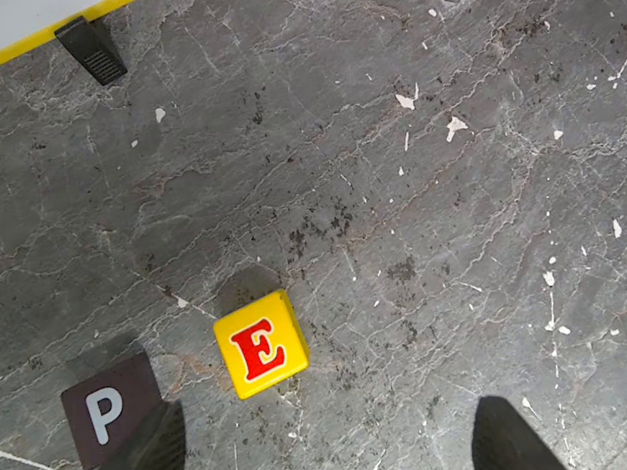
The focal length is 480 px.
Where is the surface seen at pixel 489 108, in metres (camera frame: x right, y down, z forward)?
(0.080, -0.054, 0.211)

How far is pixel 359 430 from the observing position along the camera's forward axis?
0.21m

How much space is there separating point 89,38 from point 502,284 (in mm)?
198

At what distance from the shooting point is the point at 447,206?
0.691 ft

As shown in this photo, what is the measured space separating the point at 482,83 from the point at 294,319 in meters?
0.13

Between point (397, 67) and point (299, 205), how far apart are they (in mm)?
74

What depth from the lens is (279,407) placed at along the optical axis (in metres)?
0.21

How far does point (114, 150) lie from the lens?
216 mm

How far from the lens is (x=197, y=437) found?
213 millimetres

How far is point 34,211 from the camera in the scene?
0.712 ft

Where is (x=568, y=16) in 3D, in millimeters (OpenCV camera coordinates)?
(119, -95, 210)

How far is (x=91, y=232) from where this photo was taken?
0.709 feet

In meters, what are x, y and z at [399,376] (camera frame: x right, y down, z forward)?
(0.036, 0.053, 0.210)

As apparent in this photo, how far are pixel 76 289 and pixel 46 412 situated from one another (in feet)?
0.15

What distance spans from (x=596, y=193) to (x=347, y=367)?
129mm

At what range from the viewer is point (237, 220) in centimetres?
21.4

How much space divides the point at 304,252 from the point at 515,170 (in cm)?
9.9

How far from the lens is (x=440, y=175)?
0.21 metres
